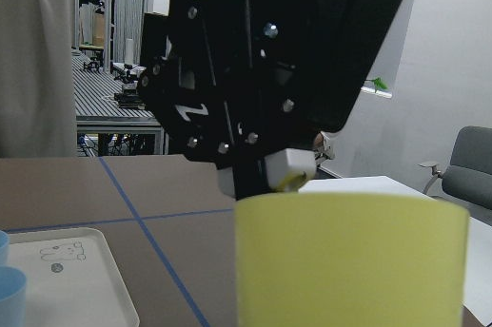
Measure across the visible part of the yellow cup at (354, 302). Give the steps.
Physical size ≈ 6.9 cm
Opposite edges: (238, 302), (462, 302)
Size in pixels = 462 - 238 = 224 px
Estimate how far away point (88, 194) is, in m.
0.941
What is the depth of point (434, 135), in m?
2.920
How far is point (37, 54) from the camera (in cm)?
152.8
